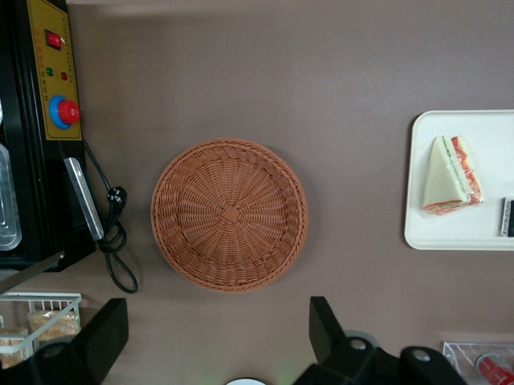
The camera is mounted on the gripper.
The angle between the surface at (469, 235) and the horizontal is 0 deg.
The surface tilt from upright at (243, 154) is 40 deg.
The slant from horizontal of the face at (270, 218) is 6 deg.
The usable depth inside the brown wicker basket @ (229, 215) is 1.9 inches.
